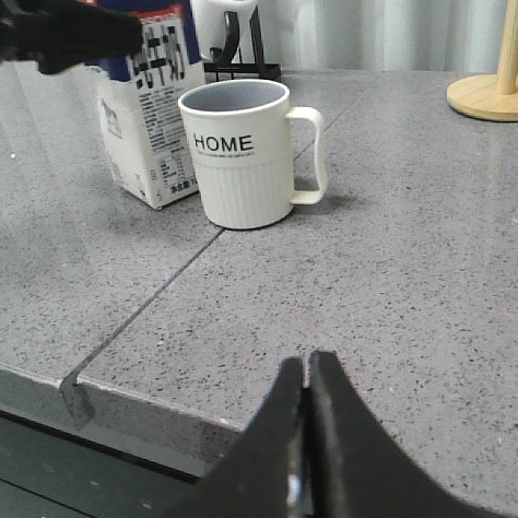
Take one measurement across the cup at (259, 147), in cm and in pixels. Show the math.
True size ≈ 11.3 cm
Edge pixels: (243, 80), (277, 220)
Apparent size = √((277 − 243)² + (220 − 80)²) = 144 px
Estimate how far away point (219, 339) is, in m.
0.322
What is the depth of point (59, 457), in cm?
35.7
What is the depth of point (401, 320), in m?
0.324
